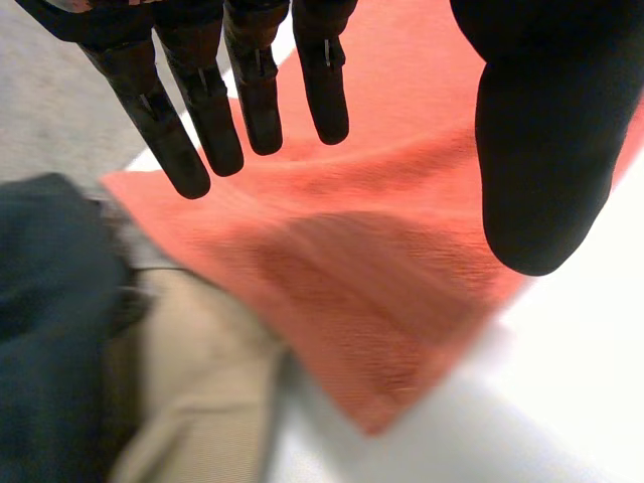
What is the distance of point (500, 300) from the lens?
19.2cm

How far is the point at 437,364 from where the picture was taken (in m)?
0.182

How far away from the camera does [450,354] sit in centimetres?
18.4

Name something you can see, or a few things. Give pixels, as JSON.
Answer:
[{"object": "beige cloth", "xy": [192, 382]}]
